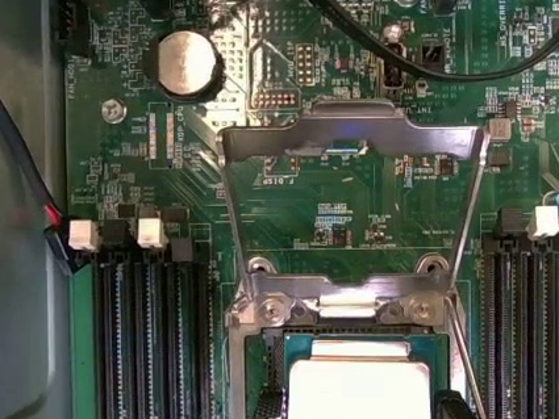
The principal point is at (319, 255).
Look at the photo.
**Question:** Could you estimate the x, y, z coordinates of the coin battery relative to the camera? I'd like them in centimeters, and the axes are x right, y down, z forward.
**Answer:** -4.2, -6.0, 16.2

